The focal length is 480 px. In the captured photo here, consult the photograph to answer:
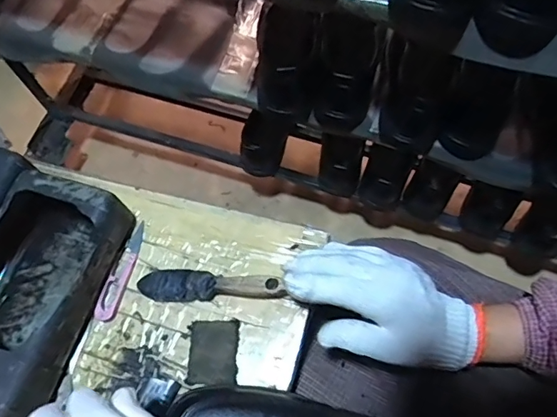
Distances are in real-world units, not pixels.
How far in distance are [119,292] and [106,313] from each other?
0.02 m

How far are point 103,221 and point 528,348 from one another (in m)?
0.38

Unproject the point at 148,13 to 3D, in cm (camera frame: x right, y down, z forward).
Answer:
(-21.7, -32.7, 80.3)

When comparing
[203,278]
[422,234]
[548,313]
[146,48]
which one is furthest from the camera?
[422,234]

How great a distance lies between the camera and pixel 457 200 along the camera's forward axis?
103.2cm

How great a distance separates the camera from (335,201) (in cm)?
100.8

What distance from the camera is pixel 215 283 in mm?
440

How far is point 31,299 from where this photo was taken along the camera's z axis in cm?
46.4

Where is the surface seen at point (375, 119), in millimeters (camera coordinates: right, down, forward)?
(139, -128, 688)

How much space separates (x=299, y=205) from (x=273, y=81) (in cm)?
41.0

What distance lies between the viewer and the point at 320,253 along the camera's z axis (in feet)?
1.41

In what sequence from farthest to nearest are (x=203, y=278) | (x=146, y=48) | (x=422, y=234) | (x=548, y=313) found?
(x=422, y=234) > (x=146, y=48) > (x=203, y=278) > (x=548, y=313)

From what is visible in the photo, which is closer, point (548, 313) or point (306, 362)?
point (548, 313)

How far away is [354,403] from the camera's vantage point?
1.483 feet

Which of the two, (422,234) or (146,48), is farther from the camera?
(422,234)

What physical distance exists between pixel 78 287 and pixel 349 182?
21.91 inches

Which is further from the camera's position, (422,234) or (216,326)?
(422,234)

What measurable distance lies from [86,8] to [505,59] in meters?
0.67

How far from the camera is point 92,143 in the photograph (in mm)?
1122

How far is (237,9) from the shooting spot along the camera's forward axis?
0.80 m

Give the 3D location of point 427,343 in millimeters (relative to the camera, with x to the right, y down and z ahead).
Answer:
(120, 109, 388)

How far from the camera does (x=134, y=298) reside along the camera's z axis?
46.1 centimetres

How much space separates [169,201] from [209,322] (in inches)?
5.27
